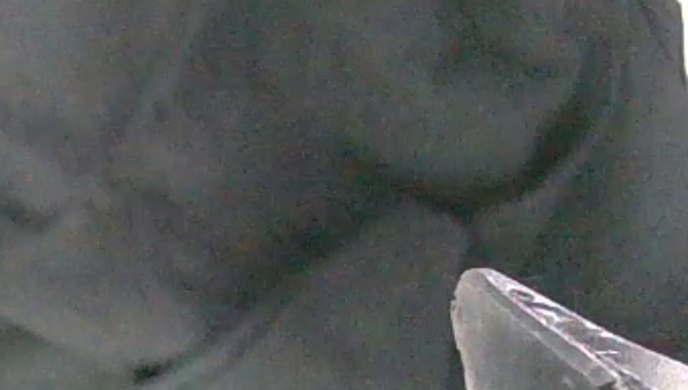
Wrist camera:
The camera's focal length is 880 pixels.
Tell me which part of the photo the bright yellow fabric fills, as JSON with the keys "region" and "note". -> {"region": "most of the photo", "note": "The fabric is dark grey or black, not bright yellow."}
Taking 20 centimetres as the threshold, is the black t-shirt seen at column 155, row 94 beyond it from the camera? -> yes
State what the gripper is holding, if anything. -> The gripper doesn't appear to be holding anything, though its visible finger is over the dark fabric.
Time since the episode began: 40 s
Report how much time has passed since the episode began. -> 40 seconds
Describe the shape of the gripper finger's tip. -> It tapers to a narrow, rounded tip.
